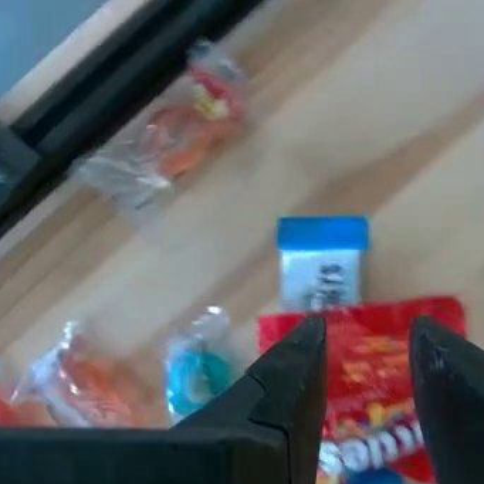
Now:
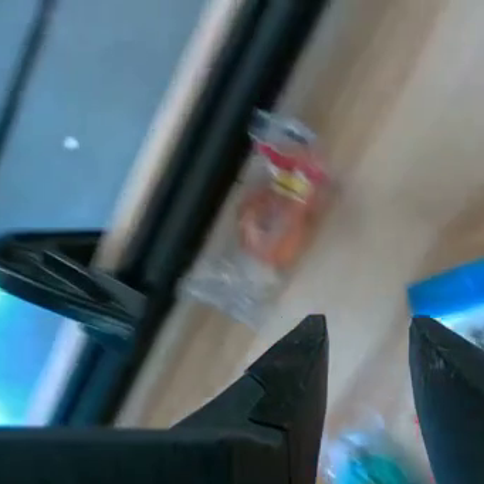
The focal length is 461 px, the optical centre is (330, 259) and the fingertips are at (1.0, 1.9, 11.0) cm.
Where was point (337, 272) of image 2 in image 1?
[225, 195]
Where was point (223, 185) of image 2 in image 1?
[143, 92]
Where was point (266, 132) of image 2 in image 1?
[204, 60]
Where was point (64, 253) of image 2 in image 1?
out of view
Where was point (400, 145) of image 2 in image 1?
[311, 111]
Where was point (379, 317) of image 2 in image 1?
[251, 238]
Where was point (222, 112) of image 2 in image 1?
[166, 30]
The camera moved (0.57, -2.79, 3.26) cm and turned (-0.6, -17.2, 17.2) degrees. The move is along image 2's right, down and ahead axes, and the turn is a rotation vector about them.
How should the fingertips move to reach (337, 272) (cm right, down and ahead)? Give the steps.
Same point in image 1: (225, 195)
Lens distortion: small
Corrected for the turn = (225, 195) rotated by (0.6, 17.2, -17.2) degrees = (349, 205)
Parallax in y = 205 - 272 = -67 px
Pixels from centre = 205 - 259 = -54 px
Depth = (focal length * move down - pixels from centre * move ahead) / parallax = (461 * (-2.79) - (-54) * 3.26) / (-67) = (-1286.19 - (-176.04)) / (-67) = -1110.15 / (-67) = 16.6 cm
Right of the camera = (x - centre x) * depth / focal length = (337 - 330) * 16.6 / 461 = 0.3 cm
Down from the camera = (y - centre y) * depth / focal length = (272 - 259) * 16.6 / 461 = 0.5 cm
From the fingertips = (right, down, depth) - fingertips = (0.3, 0.5, 16.6) - (1.0, 1.9, 11.0) = (-0.7, -1.4, 5.6) cm
Is that point where the fingertips would close? no
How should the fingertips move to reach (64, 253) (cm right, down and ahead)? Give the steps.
Same point in image 1: out of view, so can't triangulate
Estimated depth ≈ 18.4 cm
Right of the camera = (x - centre x) * depth / focal length = (64 - 330) * 18.4 / 461 = -10.6 cm
Down from the camera = (y - centre y) * depth / focal length = (253 - 259) * 18.4 / 461 = -0.2 cm
From the fingertips = (right, down, depth) - fingertips = (-10.6, -0.2, 18.4) - (1.0, 1.9, 11.0) = (-11.6, -2.1, 7.4) cm
Is that point where the fingertips would close? no
